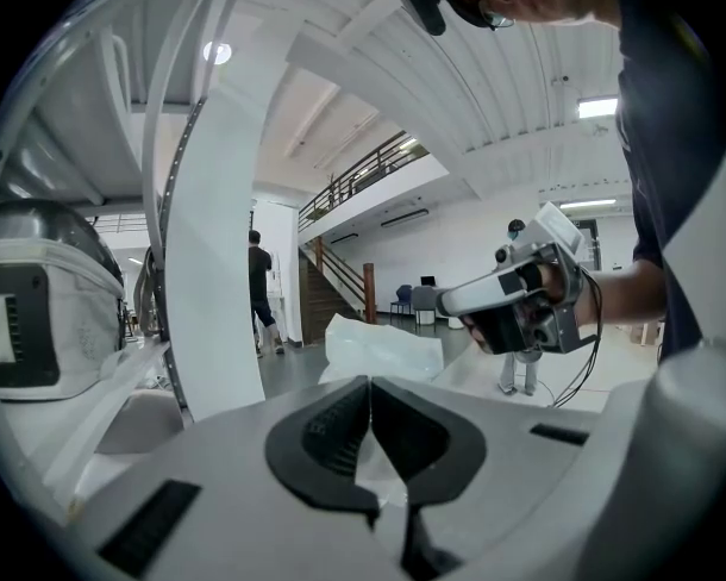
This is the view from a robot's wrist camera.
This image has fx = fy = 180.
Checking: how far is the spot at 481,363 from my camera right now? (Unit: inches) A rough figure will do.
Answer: Close to 78 in.
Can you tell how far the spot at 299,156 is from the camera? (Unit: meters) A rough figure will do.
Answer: The camera is 4.82 m from the spot at 299,156.
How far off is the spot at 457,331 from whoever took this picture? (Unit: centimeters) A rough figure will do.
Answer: That's 265 cm.
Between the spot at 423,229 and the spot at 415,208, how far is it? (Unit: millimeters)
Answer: approx 457 mm
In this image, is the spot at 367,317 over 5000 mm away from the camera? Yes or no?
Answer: no
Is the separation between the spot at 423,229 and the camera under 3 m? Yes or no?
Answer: no
